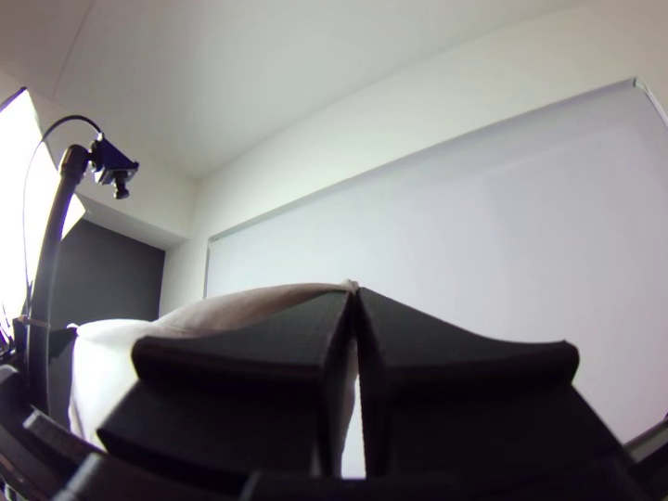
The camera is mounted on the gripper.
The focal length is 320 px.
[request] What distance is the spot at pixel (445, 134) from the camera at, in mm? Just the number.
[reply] 825
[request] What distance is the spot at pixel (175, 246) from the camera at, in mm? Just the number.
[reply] 1720
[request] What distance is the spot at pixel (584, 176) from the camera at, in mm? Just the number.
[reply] 566
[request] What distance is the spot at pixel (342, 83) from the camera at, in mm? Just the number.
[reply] 1078
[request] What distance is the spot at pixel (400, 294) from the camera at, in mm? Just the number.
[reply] 812
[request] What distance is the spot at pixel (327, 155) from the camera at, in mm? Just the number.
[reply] 1099
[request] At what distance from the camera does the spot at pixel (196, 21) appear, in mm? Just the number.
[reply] 822
